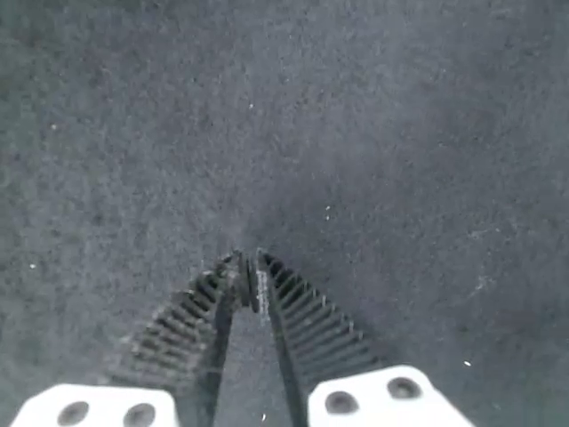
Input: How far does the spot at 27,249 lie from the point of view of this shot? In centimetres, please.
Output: Approximately 13.0 centimetres.
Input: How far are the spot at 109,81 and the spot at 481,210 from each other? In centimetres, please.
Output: They're about 12.9 centimetres apart.
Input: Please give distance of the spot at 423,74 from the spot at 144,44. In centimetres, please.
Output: roughly 8.8 centimetres
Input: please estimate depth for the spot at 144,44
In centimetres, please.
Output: 12.2 centimetres or so.
